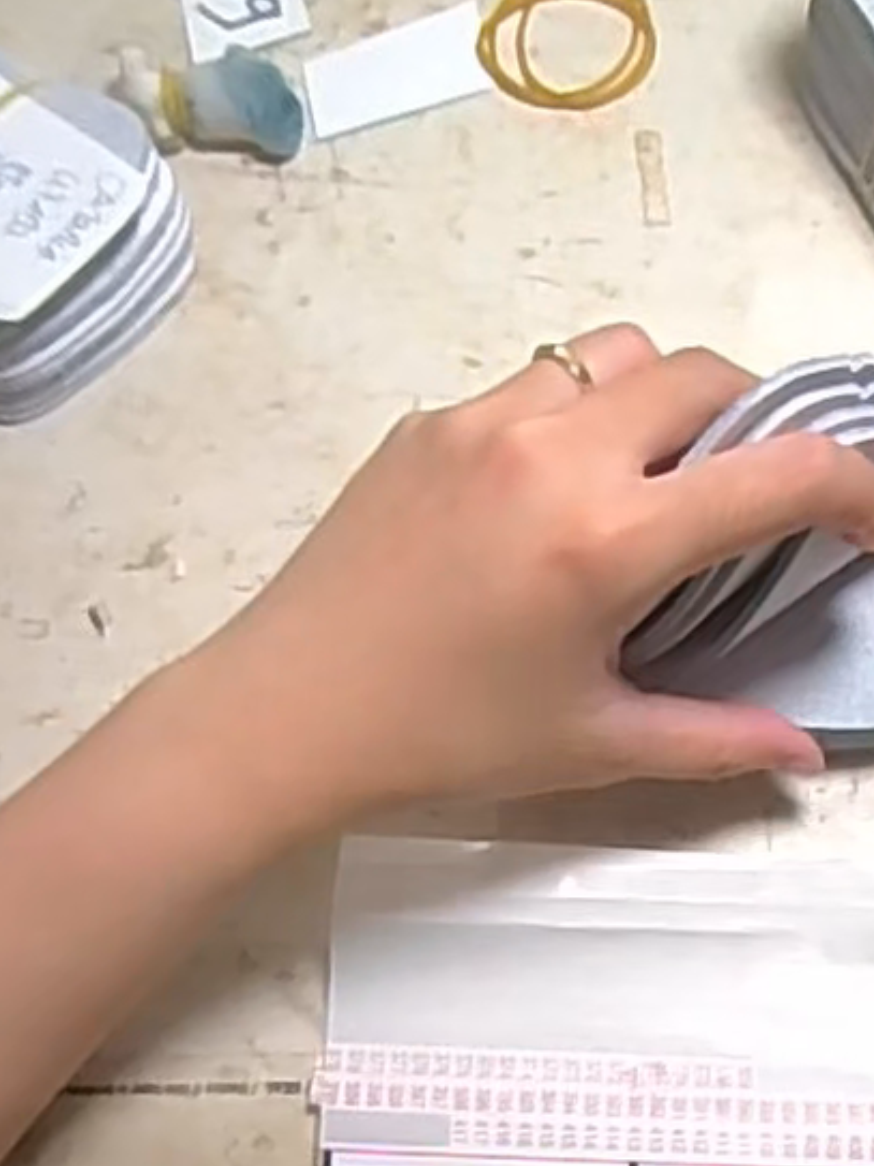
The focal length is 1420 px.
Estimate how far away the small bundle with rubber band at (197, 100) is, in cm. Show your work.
Opposite edges: (111, 88), (306, 113)
Actual size: about 5.2 cm
Size in the image = sqrt((306 - 111)^2 + (113 - 88)^2) = 197 px
Depth = focal length * actual size / size in the image = 1420 * 5.2 / 197 = 37.5 cm
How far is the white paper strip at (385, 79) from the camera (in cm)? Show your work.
Opposite edges: (305, 99), (477, 42)
Actual size: about 5.0 cm
Size in the image = sqrt((477 - 305)^2 + (99 - 42)^2) = 181 px
Depth = focal length * actual size / size in the image = 1420 * 5.0 / 181 = 39.2 cm
